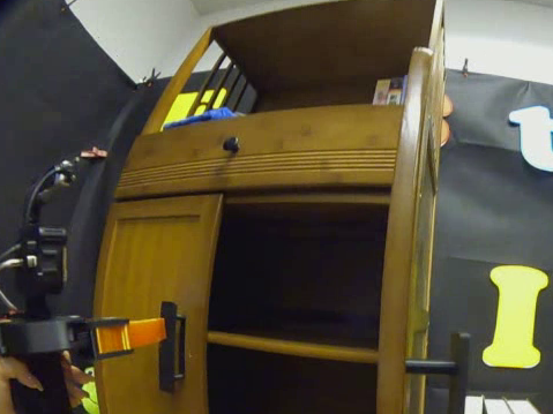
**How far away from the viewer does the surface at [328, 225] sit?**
About 0.682 meters.

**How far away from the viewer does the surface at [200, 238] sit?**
About 0.573 meters.

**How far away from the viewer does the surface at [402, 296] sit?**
About 0.150 meters.

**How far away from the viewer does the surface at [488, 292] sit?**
About 0.857 meters.

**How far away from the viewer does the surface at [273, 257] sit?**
About 0.907 meters.

